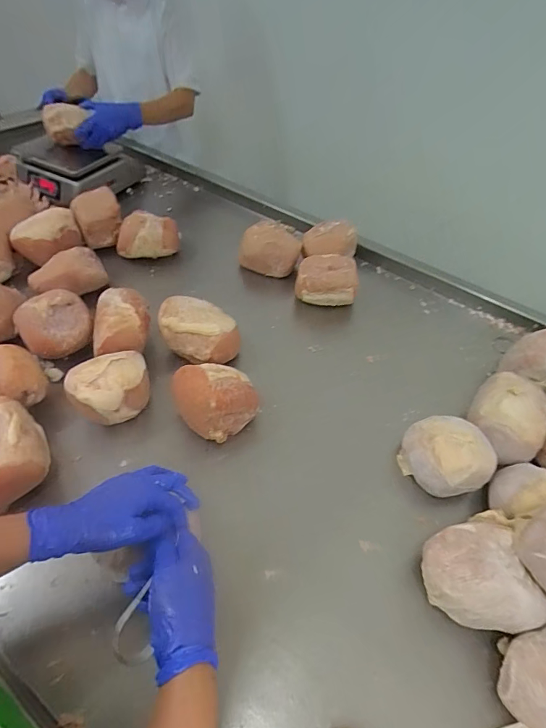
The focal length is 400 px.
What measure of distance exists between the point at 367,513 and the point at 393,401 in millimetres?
219

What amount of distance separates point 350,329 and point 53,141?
39.62 inches

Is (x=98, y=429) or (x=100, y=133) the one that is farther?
(x=100, y=133)

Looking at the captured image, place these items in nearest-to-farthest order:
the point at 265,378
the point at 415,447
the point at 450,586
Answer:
1. the point at 450,586
2. the point at 415,447
3. the point at 265,378

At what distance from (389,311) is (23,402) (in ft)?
2.352

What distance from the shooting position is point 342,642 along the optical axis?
487 millimetres

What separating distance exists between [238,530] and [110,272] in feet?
2.314

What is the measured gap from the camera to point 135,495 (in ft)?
1.391

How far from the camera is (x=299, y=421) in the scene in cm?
69.1

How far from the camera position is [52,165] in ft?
3.465

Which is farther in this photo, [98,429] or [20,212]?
[20,212]

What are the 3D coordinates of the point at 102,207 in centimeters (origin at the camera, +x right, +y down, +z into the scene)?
(-39.6, -36.1, 91.6)

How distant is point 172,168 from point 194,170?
0.351 ft

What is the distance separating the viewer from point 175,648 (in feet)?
1.026

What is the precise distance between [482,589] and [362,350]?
17.67 inches

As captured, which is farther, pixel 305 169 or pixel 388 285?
pixel 305 169

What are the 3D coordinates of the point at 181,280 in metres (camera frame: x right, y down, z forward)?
(-0.226, -0.208, 0.981)

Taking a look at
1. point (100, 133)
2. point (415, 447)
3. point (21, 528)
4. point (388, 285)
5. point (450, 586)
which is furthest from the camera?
point (100, 133)

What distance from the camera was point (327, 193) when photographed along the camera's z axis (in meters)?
1.183

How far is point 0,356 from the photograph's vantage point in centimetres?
60.9

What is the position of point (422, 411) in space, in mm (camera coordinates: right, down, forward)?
(271, 86, 719)

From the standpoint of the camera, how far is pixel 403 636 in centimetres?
49.6

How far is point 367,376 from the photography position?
764 mm
